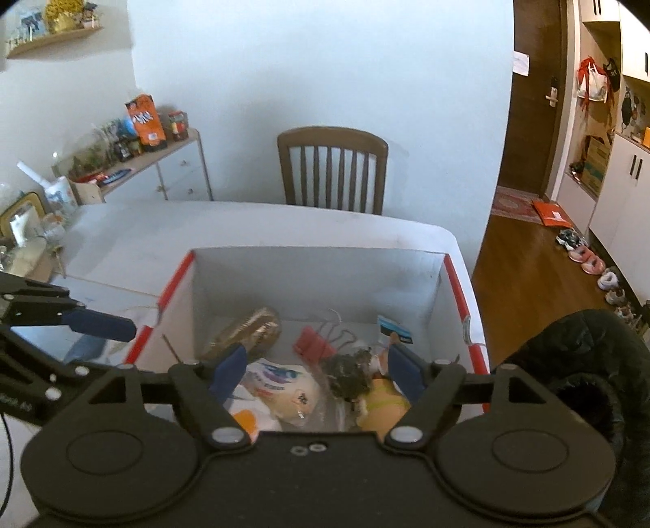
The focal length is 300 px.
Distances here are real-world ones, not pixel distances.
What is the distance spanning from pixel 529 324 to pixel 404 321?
1.340 m

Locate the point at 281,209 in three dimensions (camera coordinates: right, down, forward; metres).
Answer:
(-0.074, -0.140, 0.603)

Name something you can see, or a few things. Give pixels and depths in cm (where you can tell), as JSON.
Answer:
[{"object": "low cabinet", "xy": [163, 171], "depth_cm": 103.3}, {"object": "wooden chair", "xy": [333, 171], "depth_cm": 118.5}, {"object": "dark bag", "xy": [349, 372], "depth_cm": 26.6}, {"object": "black jacket", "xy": [589, 366]}]

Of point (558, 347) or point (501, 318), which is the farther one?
point (501, 318)

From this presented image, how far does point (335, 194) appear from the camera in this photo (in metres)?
1.244

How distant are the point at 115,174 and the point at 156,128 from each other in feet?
0.917

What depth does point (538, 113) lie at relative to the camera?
72.94 inches

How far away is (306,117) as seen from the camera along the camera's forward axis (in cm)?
107.4

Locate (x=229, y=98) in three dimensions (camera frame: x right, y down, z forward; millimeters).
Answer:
(-371, -756, 1076)

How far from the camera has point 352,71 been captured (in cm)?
91.5

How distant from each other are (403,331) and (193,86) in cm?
132.3

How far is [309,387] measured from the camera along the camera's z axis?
0.258 meters

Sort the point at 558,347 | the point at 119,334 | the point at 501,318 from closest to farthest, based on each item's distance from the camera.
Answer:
1. the point at 119,334
2. the point at 558,347
3. the point at 501,318

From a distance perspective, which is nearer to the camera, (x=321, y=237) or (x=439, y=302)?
(x=439, y=302)

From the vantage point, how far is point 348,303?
345 millimetres

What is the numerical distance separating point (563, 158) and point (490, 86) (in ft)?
6.383

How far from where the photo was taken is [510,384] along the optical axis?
7.7cm

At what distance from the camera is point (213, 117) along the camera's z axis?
3.770 feet
